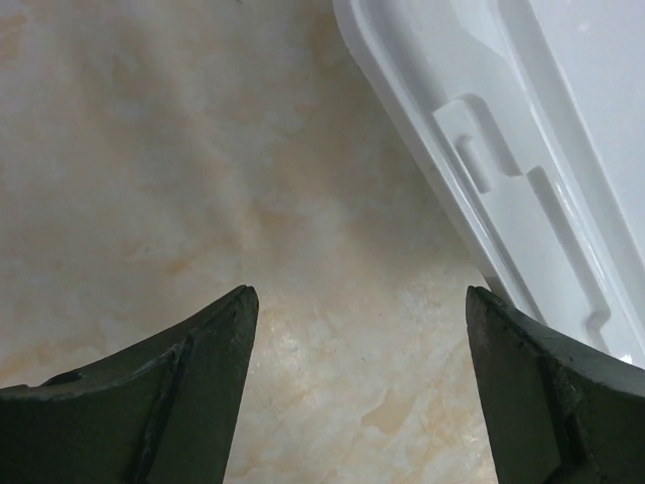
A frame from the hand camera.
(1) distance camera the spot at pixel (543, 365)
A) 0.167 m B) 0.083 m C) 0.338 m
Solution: B)
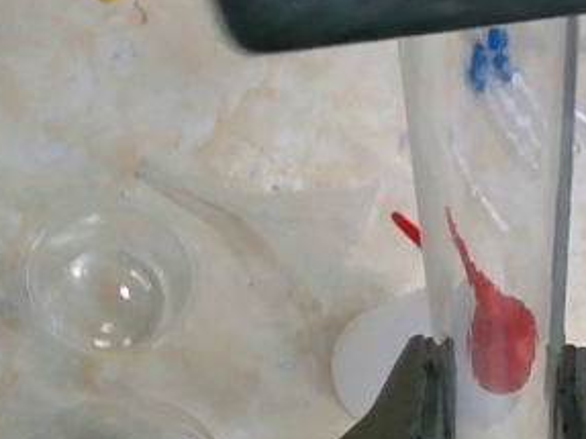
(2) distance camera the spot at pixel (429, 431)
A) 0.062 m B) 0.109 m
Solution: B)
